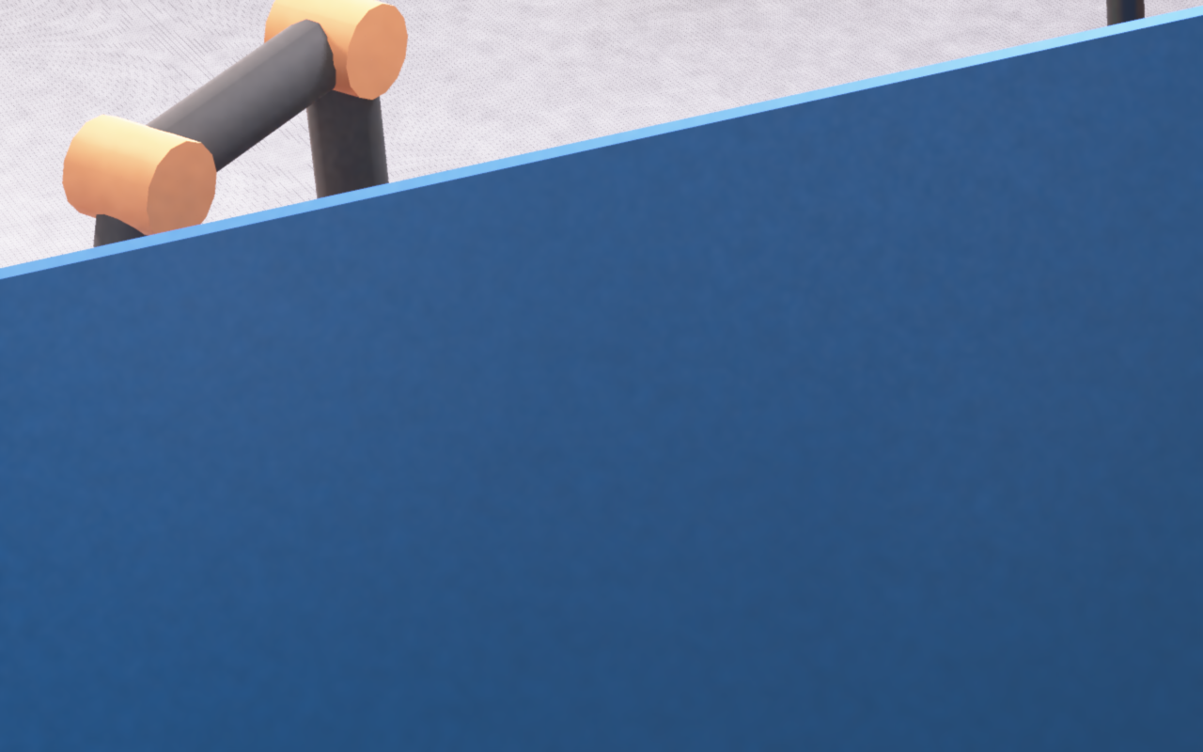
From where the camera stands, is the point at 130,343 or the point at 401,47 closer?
the point at 130,343

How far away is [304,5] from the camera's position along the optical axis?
10.607ft

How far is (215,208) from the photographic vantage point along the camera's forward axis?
18.605 feet

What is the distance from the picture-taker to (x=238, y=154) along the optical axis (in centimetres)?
312.8

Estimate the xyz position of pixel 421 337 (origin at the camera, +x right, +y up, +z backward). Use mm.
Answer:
(-164, 35, -2933)

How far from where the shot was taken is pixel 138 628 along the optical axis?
2929 millimetres

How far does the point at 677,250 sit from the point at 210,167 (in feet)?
1.482

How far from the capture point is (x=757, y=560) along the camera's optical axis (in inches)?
127.46

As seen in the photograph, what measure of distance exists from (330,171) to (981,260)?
67.2 centimetres

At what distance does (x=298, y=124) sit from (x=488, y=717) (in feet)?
9.719

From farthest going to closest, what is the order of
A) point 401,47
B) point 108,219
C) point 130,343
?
point 401,47, point 108,219, point 130,343

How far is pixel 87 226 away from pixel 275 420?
2.796m

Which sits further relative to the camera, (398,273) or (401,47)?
(401,47)

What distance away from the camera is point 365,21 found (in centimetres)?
320.3

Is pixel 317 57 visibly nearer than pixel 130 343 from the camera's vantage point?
No

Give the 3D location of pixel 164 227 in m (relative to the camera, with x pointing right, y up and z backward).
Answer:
(-0.411, 0.139, -3.026)

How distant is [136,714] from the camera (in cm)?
297.0

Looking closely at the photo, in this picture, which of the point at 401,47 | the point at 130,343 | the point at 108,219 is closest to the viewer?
the point at 130,343

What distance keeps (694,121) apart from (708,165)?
45 millimetres

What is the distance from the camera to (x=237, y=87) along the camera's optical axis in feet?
10.245

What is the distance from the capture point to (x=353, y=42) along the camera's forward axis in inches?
125.88

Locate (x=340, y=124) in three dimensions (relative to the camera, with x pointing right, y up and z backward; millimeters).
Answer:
(-265, 256, -3271)

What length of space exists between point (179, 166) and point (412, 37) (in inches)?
132.07
